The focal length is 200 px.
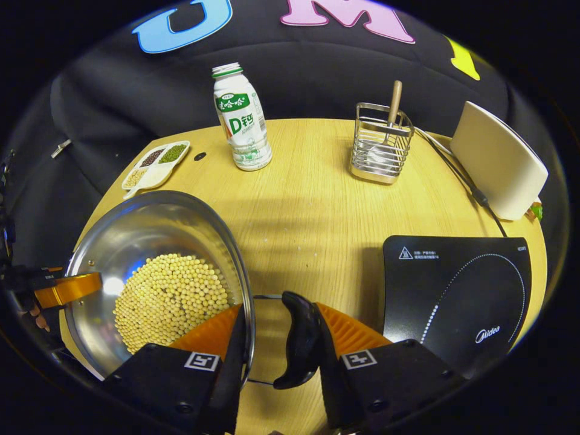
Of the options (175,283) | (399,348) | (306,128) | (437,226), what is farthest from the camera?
(306,128)

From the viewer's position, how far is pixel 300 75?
15.69 inches

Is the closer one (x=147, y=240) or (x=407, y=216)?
(x=147, y=240)

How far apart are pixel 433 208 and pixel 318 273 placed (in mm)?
206

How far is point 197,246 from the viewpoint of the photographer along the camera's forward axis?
0.193 metres

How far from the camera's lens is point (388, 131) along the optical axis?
19.6 cm

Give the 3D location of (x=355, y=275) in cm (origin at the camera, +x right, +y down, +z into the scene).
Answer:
(7.2, 7.1, 19.6)

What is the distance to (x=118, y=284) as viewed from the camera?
0.582ft

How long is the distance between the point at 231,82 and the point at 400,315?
0.333 metres

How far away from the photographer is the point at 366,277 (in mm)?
194

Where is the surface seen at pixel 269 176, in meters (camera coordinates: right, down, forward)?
(-0.033, -0.076, 0.309)

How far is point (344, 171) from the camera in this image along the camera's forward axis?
29.9 centimetres

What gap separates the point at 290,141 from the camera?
0.369 m

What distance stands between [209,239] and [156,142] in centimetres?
58.1

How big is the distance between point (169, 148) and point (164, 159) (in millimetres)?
52

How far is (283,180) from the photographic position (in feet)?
0.978

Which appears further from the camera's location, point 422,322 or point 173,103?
point 173,103

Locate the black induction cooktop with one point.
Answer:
(455, 296)
